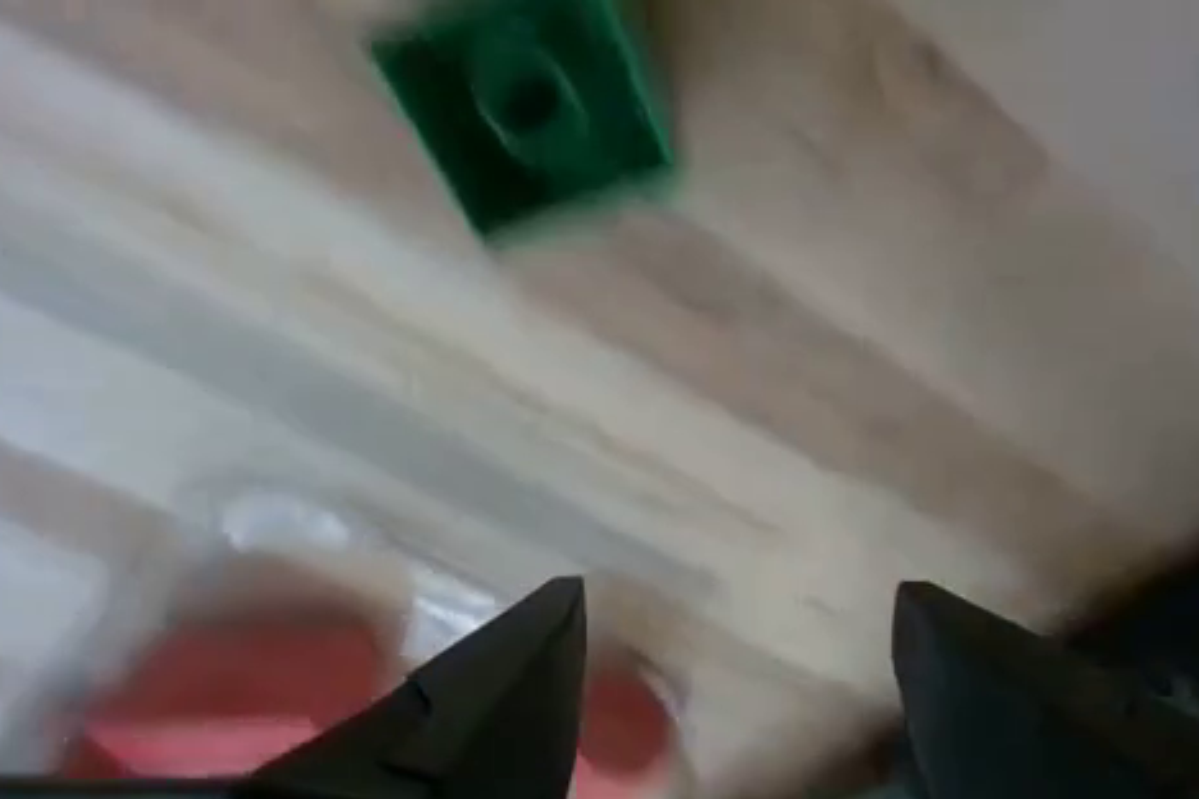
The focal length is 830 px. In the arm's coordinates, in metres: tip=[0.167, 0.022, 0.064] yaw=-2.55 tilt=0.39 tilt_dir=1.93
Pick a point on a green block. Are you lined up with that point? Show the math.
Green block: at (523, 96)
Where the gripper would land: (753, 341)
Gap right in the image: about -0.033 m
Gap up in the image: about 0.052 m
Image right, in the arm's axes = (cos(yaw), sin(yaw)) = (cos(-2.55), sin(-2.55)) = (-0.830, -0.558)
Image up, in the arm's axes = (-sin(yaw), cos(yaw)) = (0.558, -0.830)
Move = gap right * image right + gap up * image up = -0.033 * (-0.830, -0.558) + 0.052 * (0.558, -0.830) = (0.056, -0.025) m
Target = tip + move = (0.167, 0.022) + (0.056, -0.025) = (0.223, -0.003) m
Length of the move = sqrt(0.056^2 + (-0.025)^2) = 0.061 m
Lined up (within 0.02 m)? 0.061 >= 0.02, so no
